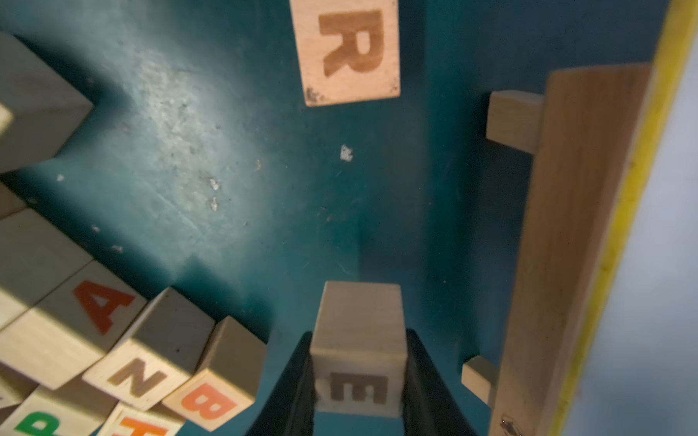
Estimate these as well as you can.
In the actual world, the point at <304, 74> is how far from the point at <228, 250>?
9 centimetres.

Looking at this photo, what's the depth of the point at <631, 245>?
6 centimetres.

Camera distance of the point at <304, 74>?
8 centimetres.

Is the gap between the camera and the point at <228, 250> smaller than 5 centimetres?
No.

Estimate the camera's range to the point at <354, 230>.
13 centimetres.

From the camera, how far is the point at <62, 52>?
9 centimetres.

